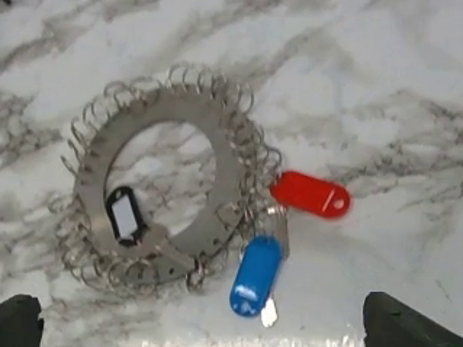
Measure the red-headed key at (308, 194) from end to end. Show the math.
True size ≈ 4.4 cm
Edges: (276, 184), (348, 206)
Apparent size = √((348 − 276)² + (206 − 184)²) = 75 px
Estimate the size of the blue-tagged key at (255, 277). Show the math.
True size ≈ 4.7 cm
Edges: (242, 316), (269, 237)
Apparent size = √((269 − 242)² + (316 − 237)²) = 83 px
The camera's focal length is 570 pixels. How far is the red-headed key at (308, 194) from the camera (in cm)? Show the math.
Distance from the camera = focal length × true size / apparent size = 570 × 4.4 / 75 = 33.4 cm
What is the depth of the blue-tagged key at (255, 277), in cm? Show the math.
Distance from the camera = focal length × true size / apparent size = 570 × 4.7 / 83 = 32.3 cm
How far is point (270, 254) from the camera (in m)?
0.33
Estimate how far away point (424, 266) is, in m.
0.29
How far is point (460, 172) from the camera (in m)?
0.30
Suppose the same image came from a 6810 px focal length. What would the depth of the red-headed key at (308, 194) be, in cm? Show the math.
Distance from the camera = focal length × true size / apparent size = 6810 × 4.4 / 75 = 399.5 cm
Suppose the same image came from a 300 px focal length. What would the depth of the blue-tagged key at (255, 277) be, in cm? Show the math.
Distance from the camera = focal length × true size / apparent size = 300 × 4.7 / 83 = 17.0 cm
